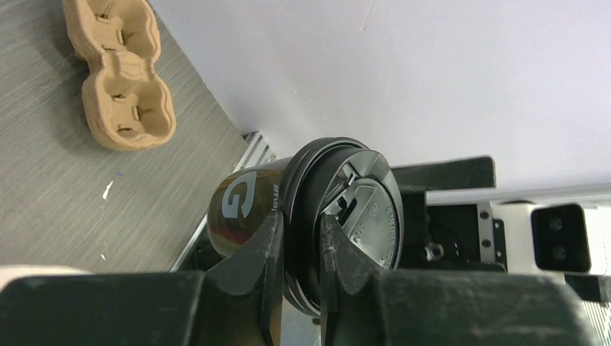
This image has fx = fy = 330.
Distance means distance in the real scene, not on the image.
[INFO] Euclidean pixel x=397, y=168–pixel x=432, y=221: 5.4 cm
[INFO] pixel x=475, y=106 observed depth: 58.0 cm
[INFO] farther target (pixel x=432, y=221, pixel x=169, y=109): pixel x=169, y=109
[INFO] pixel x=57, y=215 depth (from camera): 39.7 cm
